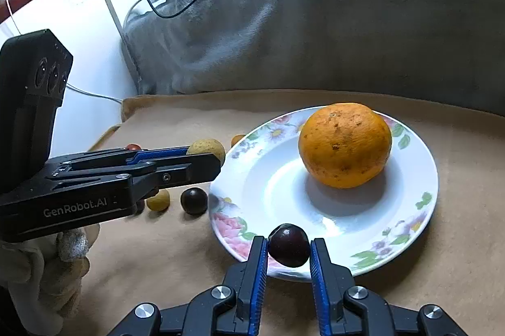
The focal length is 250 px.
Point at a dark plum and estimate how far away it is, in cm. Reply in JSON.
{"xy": [289, 248], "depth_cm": 11.4}
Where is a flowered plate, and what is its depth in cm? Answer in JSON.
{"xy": [264, 188], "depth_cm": 21.7}
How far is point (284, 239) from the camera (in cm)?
11.5
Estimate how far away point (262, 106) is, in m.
0.322
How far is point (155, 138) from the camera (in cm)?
36.2
